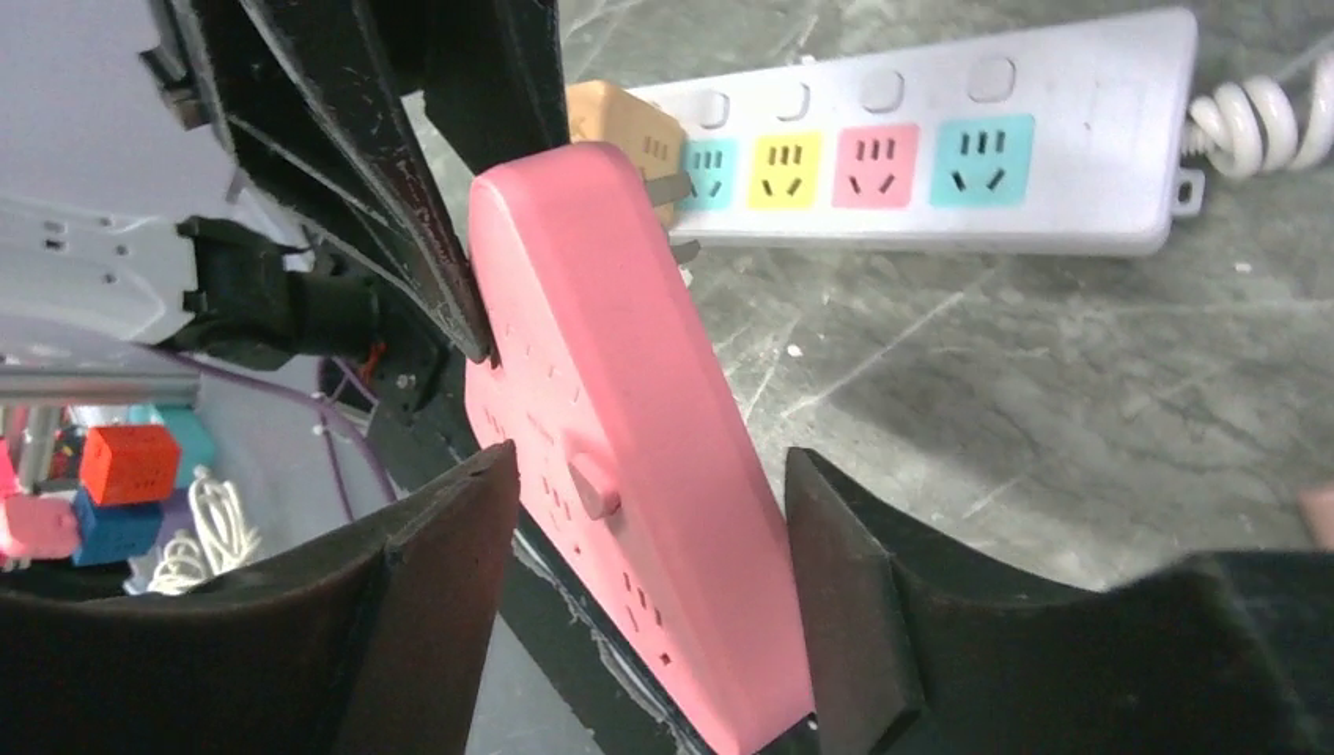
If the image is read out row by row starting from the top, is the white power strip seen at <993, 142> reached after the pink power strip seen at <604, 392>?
No.
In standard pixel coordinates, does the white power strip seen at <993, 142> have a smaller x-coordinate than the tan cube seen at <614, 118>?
No.
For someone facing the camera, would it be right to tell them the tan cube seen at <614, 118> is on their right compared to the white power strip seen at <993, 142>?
Yes.
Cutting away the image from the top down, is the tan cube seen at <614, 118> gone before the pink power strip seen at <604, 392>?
Yes.
